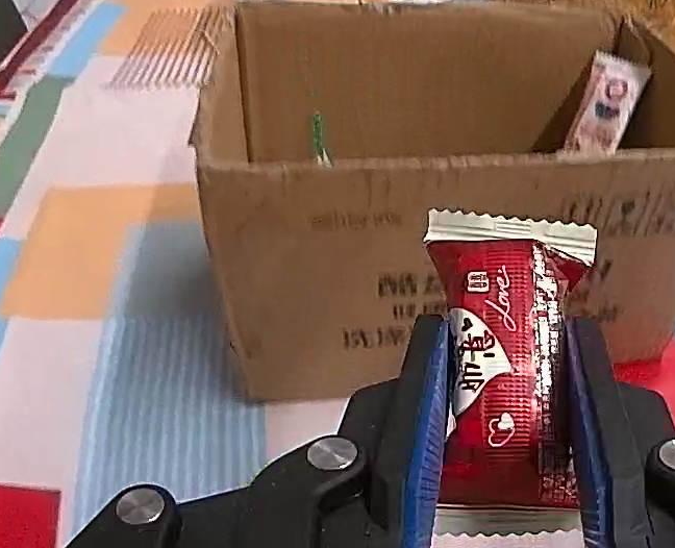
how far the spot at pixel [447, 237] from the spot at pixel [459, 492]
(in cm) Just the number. 5.1
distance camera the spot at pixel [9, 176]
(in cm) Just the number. 45.6
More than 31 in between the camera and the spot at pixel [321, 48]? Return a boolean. False
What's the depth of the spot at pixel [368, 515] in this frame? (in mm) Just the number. 78
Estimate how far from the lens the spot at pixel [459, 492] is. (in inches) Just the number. 4.1
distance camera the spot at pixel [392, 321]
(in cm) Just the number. 27.5
